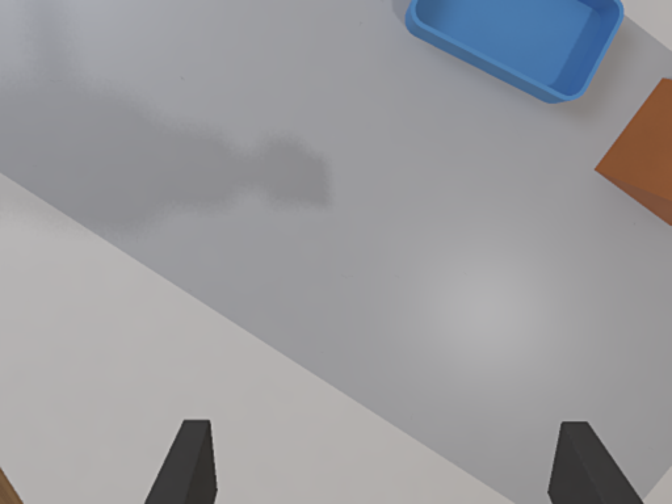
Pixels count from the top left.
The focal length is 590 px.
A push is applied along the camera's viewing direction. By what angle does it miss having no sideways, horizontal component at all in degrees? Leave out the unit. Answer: 10
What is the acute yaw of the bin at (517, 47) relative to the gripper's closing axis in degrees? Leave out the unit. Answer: 25
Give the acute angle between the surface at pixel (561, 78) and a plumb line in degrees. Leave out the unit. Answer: 90
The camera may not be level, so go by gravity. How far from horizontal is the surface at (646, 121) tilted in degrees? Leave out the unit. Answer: 60
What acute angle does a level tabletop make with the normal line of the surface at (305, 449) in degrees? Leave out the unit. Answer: 90
